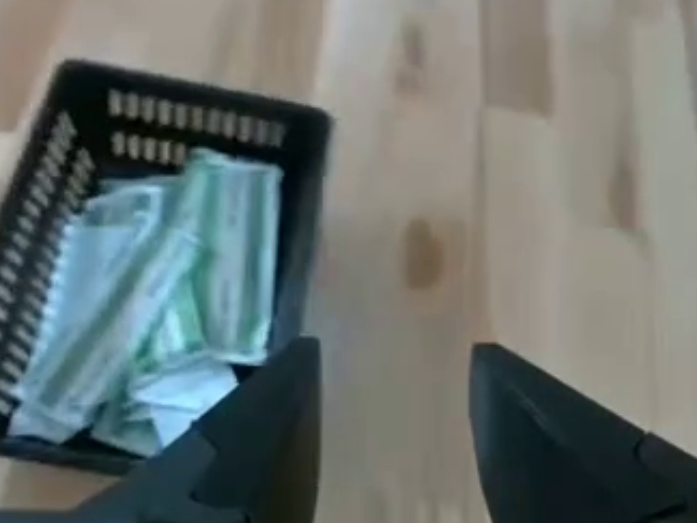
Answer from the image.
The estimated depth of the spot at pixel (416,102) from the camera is 36 centimeters.
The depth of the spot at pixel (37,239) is 26 centimeters.
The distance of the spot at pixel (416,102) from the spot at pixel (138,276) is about 17 centimeters.
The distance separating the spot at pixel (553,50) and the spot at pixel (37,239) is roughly 29 centimeters.
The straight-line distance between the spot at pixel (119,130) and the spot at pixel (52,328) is 9 centimeters.
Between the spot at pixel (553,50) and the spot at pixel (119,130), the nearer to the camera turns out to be the spot at pixel (119,130).
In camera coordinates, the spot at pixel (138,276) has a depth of 27 centimeters.
